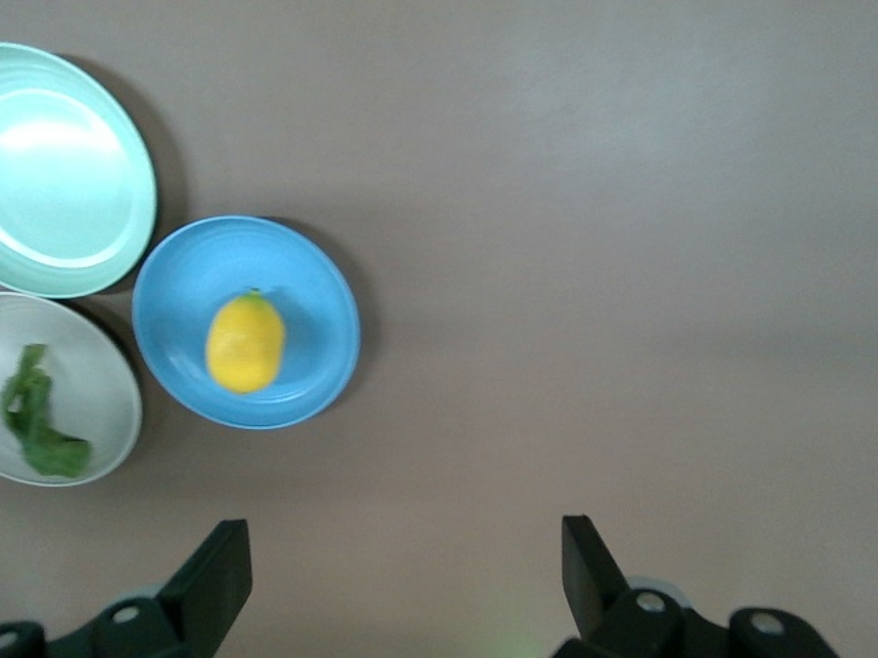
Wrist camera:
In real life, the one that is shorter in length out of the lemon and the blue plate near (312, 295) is the lemon.
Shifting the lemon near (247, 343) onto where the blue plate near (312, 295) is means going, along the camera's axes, 4.3 centimeters to the right, 4.2 centimeters up and 3.9 centimeters forward.
